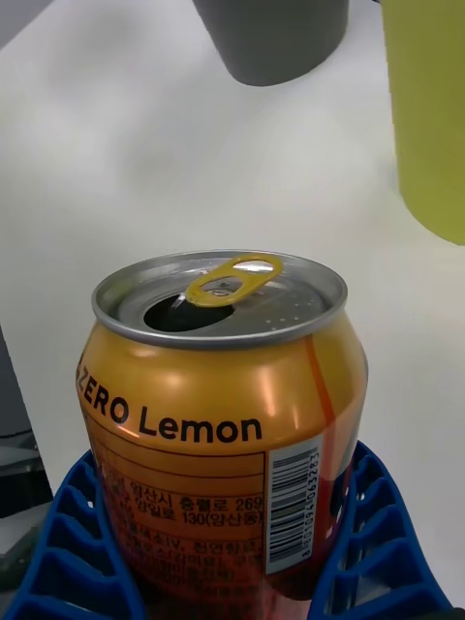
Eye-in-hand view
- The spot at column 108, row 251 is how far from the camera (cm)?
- 46.0 centimeters
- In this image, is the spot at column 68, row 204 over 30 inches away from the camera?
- nope
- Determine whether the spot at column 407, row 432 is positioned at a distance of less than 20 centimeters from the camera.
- nope
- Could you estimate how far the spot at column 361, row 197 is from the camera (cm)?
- 36.2 centimeters
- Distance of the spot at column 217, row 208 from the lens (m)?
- 0.425 meters
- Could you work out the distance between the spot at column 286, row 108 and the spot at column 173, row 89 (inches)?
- 7.5 inches
